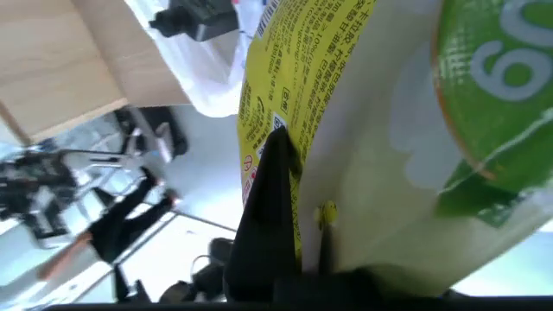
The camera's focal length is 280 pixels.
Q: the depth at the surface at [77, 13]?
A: around 0.660 m
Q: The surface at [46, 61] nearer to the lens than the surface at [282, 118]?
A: no
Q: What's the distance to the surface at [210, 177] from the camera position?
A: around 2.104 m
